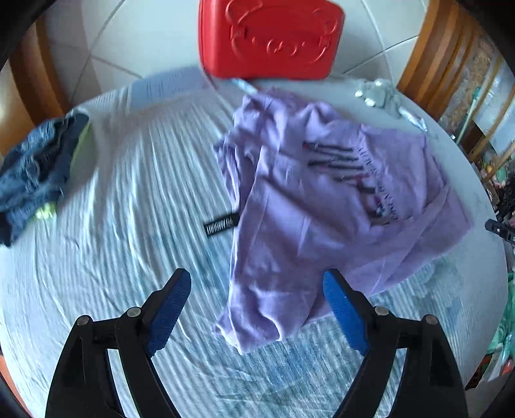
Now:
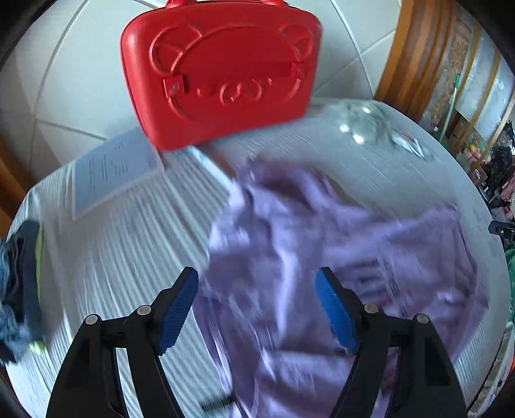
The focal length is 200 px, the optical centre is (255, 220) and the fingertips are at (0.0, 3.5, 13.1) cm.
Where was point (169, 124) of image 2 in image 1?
[227, 58]
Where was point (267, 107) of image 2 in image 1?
[299, 63]
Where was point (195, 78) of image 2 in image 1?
[252, 31]
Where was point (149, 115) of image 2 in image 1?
[215, 49]
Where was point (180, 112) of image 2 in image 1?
[237, 50]
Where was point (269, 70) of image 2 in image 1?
[303, 37]
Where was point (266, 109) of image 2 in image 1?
[298, 64]
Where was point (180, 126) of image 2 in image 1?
[234, 62]
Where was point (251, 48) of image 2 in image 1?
[293, 20]
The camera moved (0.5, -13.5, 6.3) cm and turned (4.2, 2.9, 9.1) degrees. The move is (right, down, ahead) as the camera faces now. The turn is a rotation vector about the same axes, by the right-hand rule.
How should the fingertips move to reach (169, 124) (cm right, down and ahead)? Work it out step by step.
Same point in image 1: (227, 58)
Lens distortion: too large to triangulate
Estimated depth ≈ 22.5 cm
Right of the camera ≈ -11.4 cm
Down from the camera ≈ -12.7 cm
From the fingertips = (right, down, depth) − fingertips = (-11.4, -12.7, 22.5) − (0.0, 3.5, 13.1) = (-11.4, -16.2, 9.4) cm
Is that point where the fingertips would close? no
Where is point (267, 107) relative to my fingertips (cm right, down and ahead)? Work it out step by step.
Same point in image 1: (299, 63)
Lens distortion: too large to triangulate
Estimated depth ≈ 27.5 cm
Right of the camera ≈ 1.9 cm
Down from the camera ≈ -17.6 cm
From the fingertips = (right, down, depth) − fingertips = (1.9, -17.6, 27.5) − (0.0, 3.5, 13.1) = (1.9, -21.1, 14.4) cm
Is that point where the fingertips would close? no
